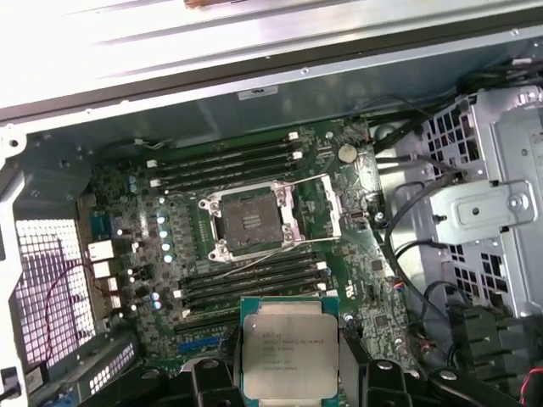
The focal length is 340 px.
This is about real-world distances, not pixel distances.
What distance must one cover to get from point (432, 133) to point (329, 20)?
0.570 ft

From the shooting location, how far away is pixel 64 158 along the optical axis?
27.0 cm

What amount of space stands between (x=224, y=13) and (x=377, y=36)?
0.785 ft

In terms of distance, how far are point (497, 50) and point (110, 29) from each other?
38.4 centimetres

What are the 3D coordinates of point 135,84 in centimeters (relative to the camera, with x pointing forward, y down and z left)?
(20.8, -7.7, 8.4)

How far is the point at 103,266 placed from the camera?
0.325m

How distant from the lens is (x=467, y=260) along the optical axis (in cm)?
33.6

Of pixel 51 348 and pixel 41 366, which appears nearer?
pixel 41 366

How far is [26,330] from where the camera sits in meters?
0.221

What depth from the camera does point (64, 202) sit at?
290 millimetres

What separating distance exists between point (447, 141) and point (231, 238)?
0.239 m

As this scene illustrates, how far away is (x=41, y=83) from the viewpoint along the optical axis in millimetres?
376

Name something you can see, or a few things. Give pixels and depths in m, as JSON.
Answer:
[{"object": "open socket", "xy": [250, 222], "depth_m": 0.354}, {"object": "cpu", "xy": [288, 348], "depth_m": 0.151}]

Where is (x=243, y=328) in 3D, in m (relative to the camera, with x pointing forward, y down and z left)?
(0.151, 0.054, 0.012)

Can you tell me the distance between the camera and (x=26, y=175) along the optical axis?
0.224m

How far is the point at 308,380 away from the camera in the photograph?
0.150 m

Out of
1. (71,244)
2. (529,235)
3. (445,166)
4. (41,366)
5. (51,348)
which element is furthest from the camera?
(445,166)

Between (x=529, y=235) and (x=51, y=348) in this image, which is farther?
(x=529, y=235)
